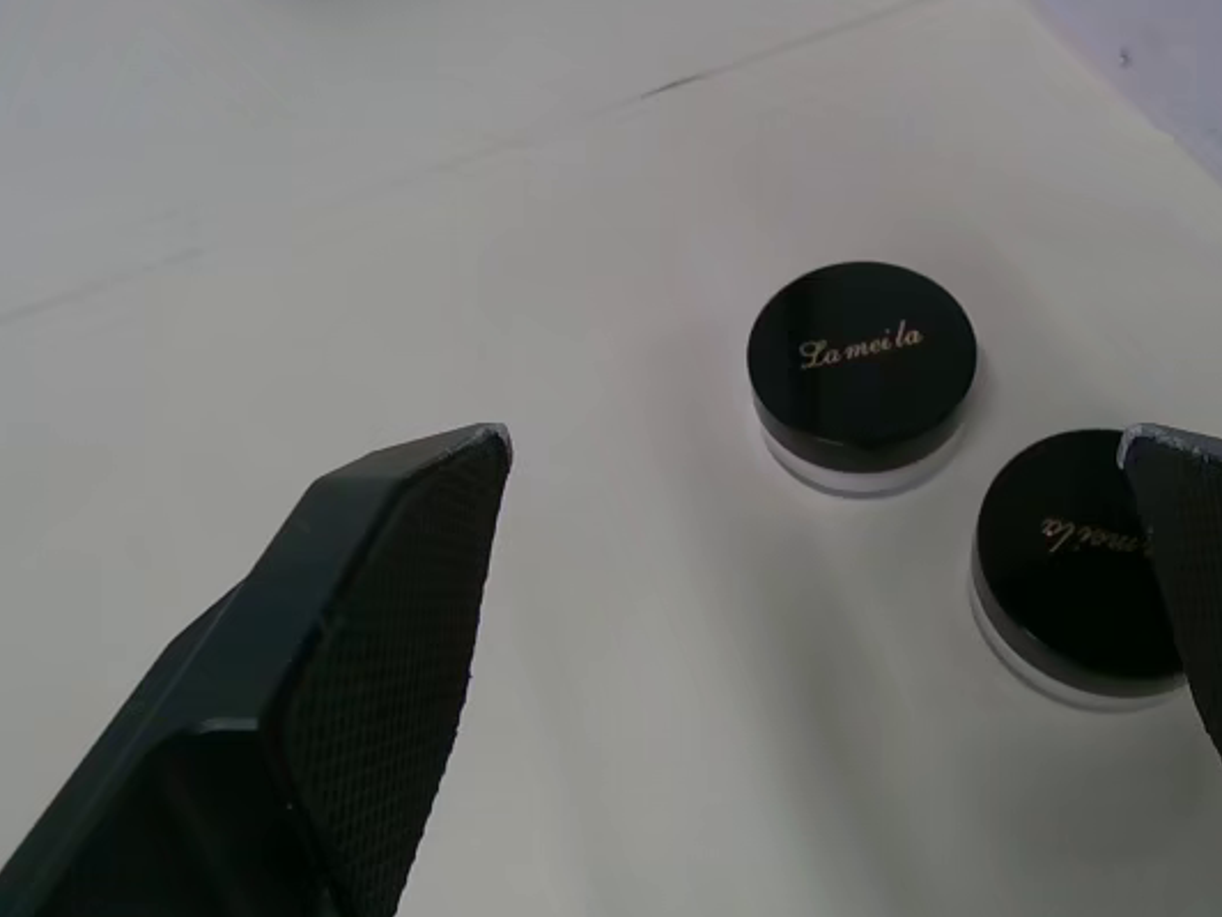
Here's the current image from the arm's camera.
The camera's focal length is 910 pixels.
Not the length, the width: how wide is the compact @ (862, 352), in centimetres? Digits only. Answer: 4.9
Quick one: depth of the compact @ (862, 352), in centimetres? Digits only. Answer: 20.8
